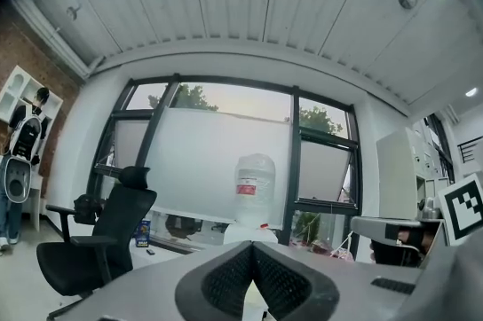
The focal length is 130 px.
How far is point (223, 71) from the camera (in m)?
1.51
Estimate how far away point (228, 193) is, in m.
1.36
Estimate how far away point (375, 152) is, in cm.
122.8
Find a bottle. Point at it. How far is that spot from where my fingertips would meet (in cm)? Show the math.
Where the fingertips would meet: at (261, 237), depth ≈ 11.0 cm
Bottle: at (256, 169), depth ≈ 80.3 cm
Ahead = object depth - fingertip depth = 80.3 - 11.0 = 69.3 cm
Right of the fingertips ≈ 1.4 cm
Down from the fingertips ≈ -8.7 cm
Straight-line distance = sqrt(ahead^2 + right^2 + down^2) = sqrt(69.3^2 + 1.4^2 + (-8.7)^2) = 69.9 cm
